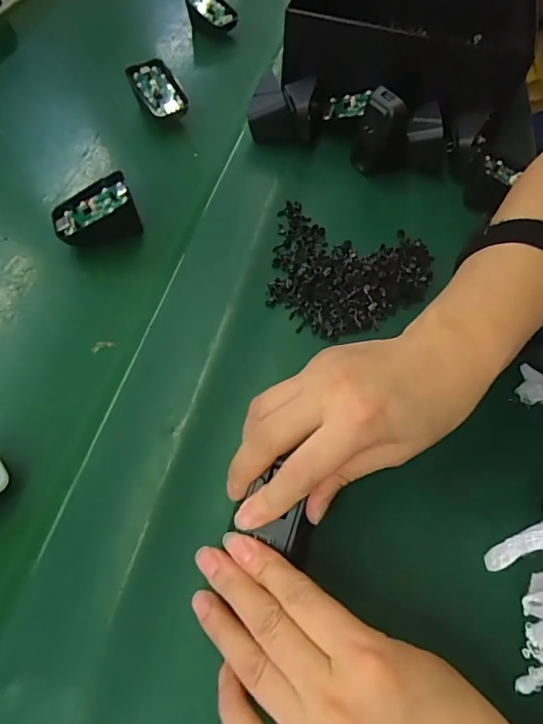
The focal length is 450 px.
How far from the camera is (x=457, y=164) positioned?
1.482 feet

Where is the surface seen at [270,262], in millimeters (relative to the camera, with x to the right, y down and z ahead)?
(-1, -81, 370)

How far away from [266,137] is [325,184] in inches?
2.91

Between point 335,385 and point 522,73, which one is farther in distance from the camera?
point 522,73

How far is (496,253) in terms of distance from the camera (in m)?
0.266

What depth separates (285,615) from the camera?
0.200 metres

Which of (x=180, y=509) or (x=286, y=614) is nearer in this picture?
(x=286, y=614)

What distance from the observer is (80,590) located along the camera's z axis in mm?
245

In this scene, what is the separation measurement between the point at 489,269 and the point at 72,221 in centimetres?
30.9

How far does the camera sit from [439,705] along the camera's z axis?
170mm

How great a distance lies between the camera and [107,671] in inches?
8.85

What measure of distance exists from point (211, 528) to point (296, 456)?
0.090 metres

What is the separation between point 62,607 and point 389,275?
11.97 inches

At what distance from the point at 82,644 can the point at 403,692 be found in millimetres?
158

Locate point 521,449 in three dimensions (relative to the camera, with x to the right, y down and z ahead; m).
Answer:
(0.161, 0.056, 0.292)

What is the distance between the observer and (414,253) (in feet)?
1.237

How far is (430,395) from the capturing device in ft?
0.731

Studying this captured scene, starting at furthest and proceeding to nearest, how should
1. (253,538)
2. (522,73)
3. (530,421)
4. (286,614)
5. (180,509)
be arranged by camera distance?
1. (522,73)
2. (530,421)
3. (180,509)
4. (253,538)
5. (286,614)

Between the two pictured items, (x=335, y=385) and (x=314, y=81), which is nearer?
(x=335, y=385)

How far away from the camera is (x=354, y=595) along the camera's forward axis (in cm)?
24.7

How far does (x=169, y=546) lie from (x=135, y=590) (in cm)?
2.8

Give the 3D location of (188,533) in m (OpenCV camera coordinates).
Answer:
(-0.048, 0.100, 0.265)

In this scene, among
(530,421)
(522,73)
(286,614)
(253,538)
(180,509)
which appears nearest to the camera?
(286,614)
